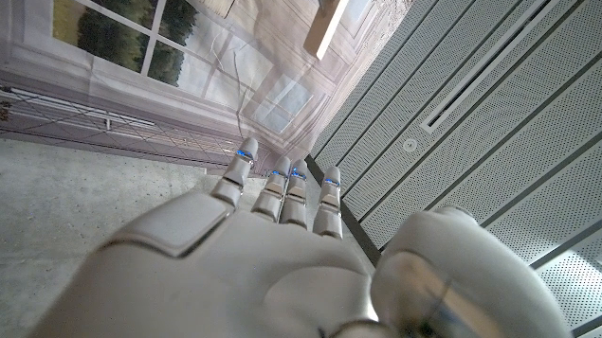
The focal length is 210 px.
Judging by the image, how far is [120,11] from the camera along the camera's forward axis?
1.267 feet

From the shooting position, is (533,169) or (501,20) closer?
(533,169)

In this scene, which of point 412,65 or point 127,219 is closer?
point 127,219

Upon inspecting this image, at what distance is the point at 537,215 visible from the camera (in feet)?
2.814

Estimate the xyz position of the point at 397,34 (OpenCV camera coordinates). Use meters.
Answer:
(0.646, -0.826, 1.420)

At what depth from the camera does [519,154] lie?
3.033ft

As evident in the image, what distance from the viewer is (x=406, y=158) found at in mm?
1235

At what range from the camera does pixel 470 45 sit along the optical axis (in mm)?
1127

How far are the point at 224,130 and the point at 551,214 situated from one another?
51.07 inches

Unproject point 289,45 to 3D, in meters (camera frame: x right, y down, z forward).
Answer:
(-0.026, -0.265, 0.503)

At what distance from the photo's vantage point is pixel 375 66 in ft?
4.857

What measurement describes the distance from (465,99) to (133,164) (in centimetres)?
148.1

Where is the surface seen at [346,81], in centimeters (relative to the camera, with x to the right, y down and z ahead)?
(14.0, -24.5, 64.9)

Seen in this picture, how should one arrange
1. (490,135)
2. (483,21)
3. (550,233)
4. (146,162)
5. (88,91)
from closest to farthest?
1. (88,91)
2. (146,162)
3. (550,233)
4. (490,135)
5. (483,21)

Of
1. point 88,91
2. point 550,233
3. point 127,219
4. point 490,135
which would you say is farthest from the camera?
point 490,135

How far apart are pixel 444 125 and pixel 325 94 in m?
0.867

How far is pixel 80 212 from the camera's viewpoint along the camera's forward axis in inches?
19.42

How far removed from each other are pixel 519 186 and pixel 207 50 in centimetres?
128.6

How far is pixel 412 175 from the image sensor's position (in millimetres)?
1196

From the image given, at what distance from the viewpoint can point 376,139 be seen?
1.380 meters

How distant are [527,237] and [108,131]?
1.487 metres

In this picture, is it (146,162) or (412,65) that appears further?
(412,65)

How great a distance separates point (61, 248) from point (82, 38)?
37.5 cm
